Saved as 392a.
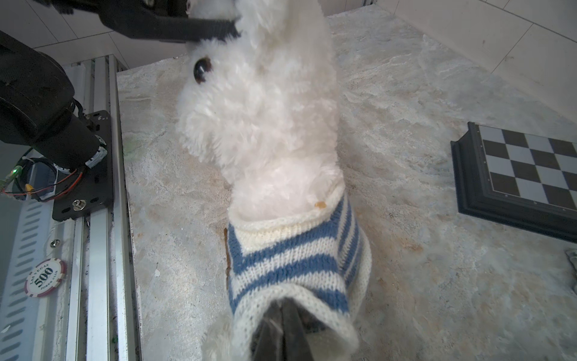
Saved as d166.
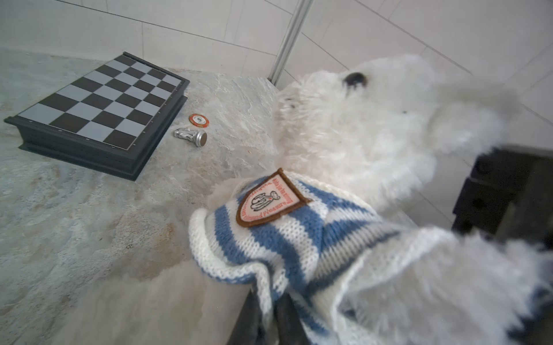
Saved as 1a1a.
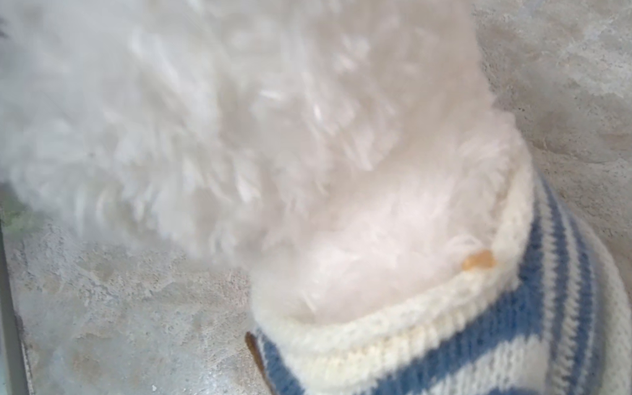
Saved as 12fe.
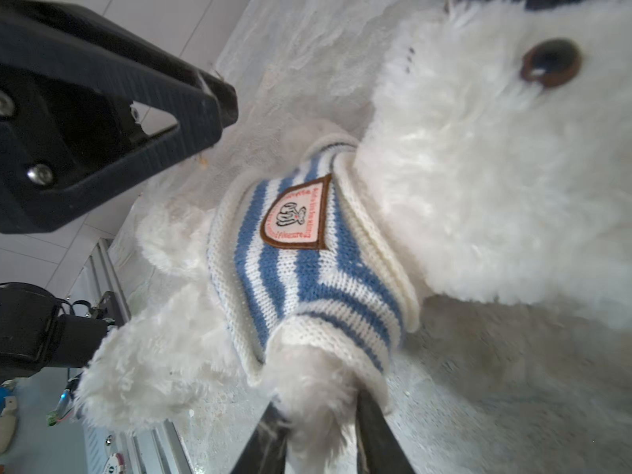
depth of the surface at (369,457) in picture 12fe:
63 mm
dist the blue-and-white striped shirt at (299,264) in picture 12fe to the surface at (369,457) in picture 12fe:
66 mm
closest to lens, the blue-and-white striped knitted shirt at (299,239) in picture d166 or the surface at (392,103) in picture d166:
the blue-and-white striped knitted shirt at (299,239) in picture d166
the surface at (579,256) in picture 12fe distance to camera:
78 mm
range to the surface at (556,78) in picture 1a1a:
253 mm
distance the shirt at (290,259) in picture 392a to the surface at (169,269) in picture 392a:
207 mm
